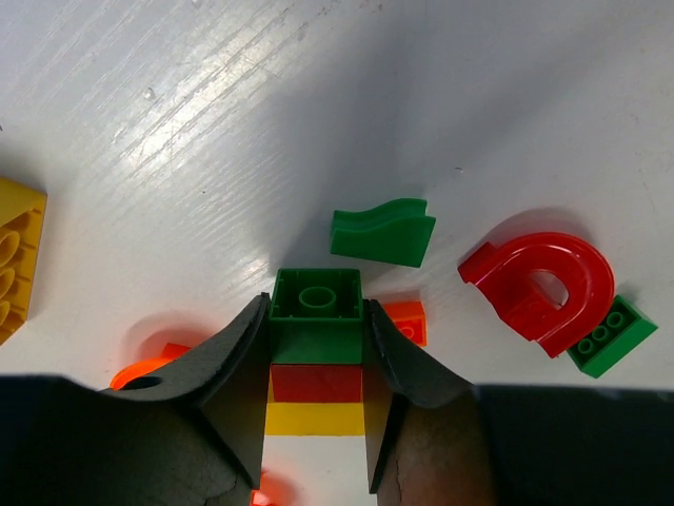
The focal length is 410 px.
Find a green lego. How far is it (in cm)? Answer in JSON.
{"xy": [626, 327], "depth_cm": 16.2}
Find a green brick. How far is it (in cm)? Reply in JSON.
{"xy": [317, 303], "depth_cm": 14.9}
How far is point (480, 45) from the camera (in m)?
0.121
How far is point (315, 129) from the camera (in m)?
0.133
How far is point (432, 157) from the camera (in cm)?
13.8
